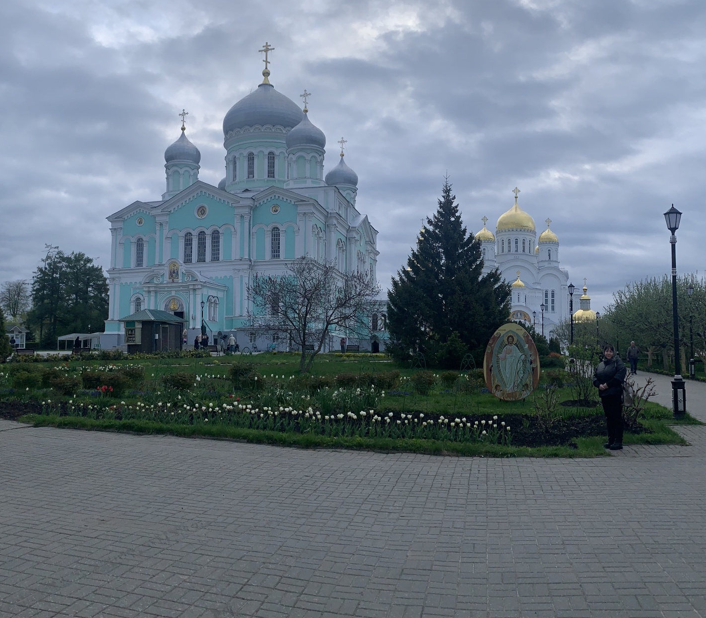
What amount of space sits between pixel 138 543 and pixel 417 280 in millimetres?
22609

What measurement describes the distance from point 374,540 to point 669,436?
667cm

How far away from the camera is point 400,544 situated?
521cm

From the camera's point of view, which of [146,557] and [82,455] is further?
[82,455]

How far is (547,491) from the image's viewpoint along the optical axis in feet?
22.4

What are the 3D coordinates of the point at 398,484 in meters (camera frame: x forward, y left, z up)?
(7.23, -0.49, -1.89)

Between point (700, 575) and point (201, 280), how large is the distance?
4598 cm

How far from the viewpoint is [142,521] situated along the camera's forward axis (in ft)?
19.0

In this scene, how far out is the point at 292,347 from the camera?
3777 centimetres

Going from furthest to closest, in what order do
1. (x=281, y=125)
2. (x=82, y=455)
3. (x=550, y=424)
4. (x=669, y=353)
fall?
(x=281, y=125) → (x=669, y=353) → (x=550, y=424) → (x=82, y=455)

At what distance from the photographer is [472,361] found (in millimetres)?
23801

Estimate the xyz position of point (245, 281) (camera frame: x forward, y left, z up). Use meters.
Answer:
(50.78, 8.25, 2.15)

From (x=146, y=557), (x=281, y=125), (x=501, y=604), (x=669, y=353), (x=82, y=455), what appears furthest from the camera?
(x=281, y=125)

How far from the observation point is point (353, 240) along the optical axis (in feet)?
194

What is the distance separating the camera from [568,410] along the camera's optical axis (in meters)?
12.2

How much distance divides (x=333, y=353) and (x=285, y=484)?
3258 centimetres

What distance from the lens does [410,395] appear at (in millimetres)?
14455

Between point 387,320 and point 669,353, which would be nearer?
point 387,320

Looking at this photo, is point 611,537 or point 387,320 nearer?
point 611,537

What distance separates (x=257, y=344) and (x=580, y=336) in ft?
79.1

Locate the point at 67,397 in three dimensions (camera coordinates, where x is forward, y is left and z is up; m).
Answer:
(13.60, 5.75, -1.78)

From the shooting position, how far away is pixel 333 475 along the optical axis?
25.1 ft

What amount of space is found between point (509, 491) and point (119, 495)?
12.9 ft
